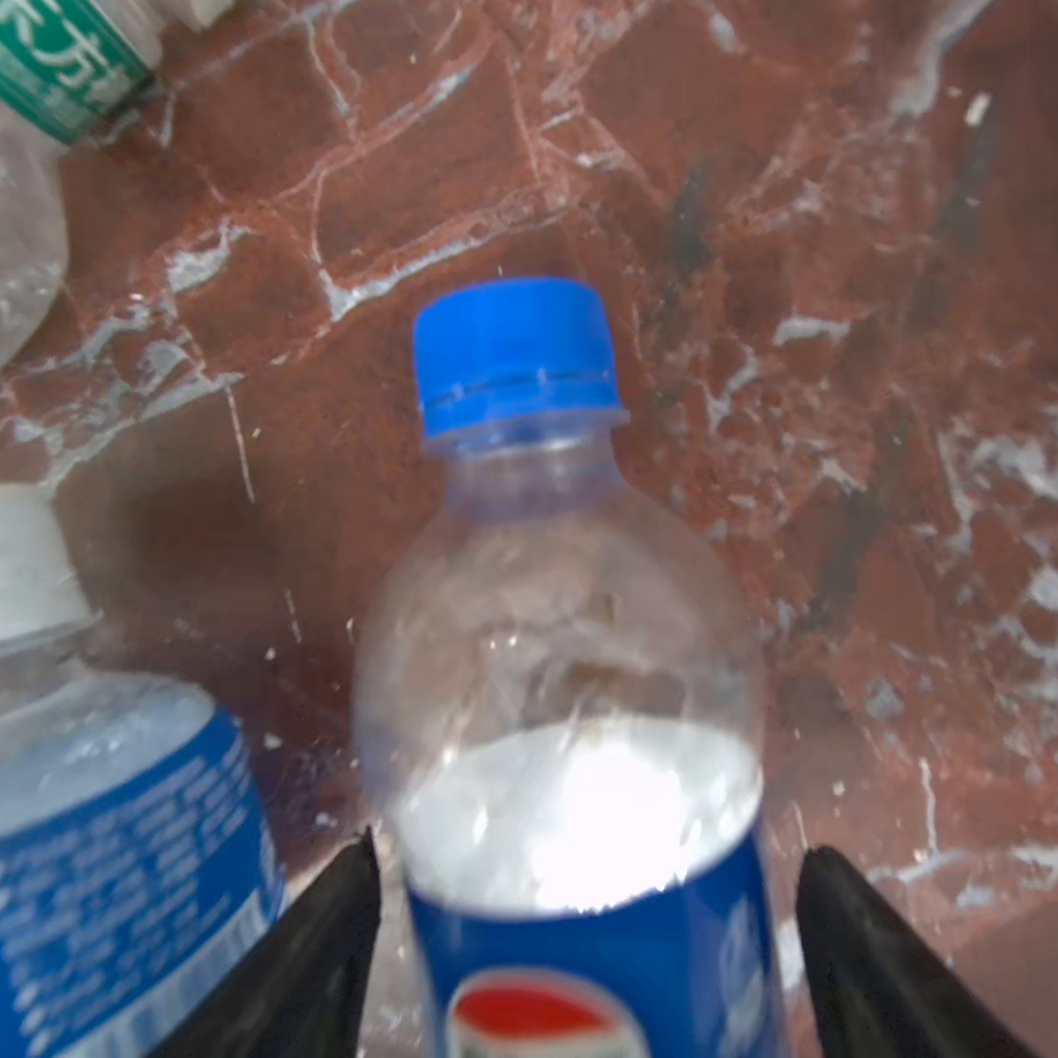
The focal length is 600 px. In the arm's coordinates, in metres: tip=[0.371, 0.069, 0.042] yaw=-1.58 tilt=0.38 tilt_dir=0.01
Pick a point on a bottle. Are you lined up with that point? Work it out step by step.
Bottle: pixel (17, 868)
Going straight down, the gripper lands at: (573, 874)
Error right in the picture ~ -0.068 m
Error up in the picture ~ 0.013 m
Picture right, in the arm's axes = (cos(yaw), sin(yaw)) = (cos(-1.58), sin(-1.58)) = (-0.009, -1.000)
Picture up, in the arm's axes = (-sin(yaw), cos(yaw)) = (1.000, -0.009)
Move = error right * picture right + error up * picture up = -0.068 * (-0.009, -1.000) + 0.013 * (1.000, -0.009) = (0.014, 0.068) m
Goal = tip + move = (0.371, 0.069) + (0.014, 0.068) = (0.385, 0.137) m
Distance to move = sqrt(0.014**2 + 0.068**2) = 0.069 m
Lined up (within 0.02 m)? 0.069 >= 0.02, so no
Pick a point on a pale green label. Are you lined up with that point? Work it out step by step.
Pale green label: pixel (47, 53)
Going straight down, the gripper lands at: (573, 874)
Error right in the picture ~ -0.075 m
Error up in the picture ~ 0.115 m
Picture right, in the arm's axes = (cos(yaw), sin(yaw)) = (cos(-1.58), sin(-1.58)) = (-0.009, -1.000)
Picture up, in the arm's axes = (-sin(yaw), cos(yaw)) = (1.000, -0.009)
Move = error right * picture right + error up * picture up = -0.075 * (-0.009, -1.000) + 0.115 * (1.000, -0.009) = (0.116, 0.074) m
Goal = tip + move = (0.371, 0.069) + (0.116, 0.074) = (0.487, 0.143) m
Distance to move = sqrt(0.116**2 + 0.074**2) = 0.138 m
Lined up (within 0.02 m)? 0.138 >= 0.02, so no
